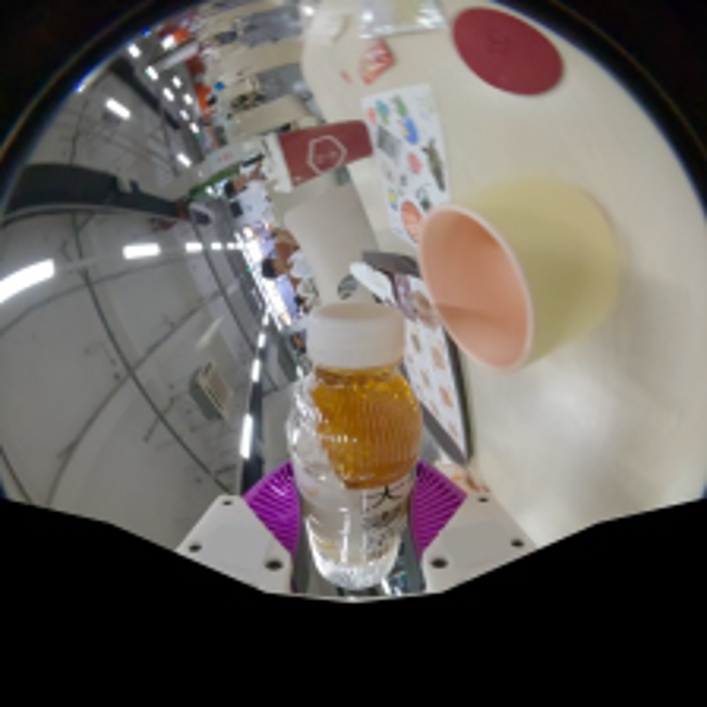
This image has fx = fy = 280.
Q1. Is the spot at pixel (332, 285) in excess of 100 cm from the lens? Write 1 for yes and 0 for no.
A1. 0

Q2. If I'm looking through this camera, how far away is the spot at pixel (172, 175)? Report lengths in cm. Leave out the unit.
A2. 539.9

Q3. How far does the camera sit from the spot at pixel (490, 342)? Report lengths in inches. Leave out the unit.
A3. 5.4

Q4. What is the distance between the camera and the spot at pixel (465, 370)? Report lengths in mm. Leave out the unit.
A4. 362

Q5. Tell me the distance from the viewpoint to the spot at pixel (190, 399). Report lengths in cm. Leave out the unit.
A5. 463.9

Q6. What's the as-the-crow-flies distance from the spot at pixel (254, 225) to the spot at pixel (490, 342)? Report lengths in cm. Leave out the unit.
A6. 1163.9

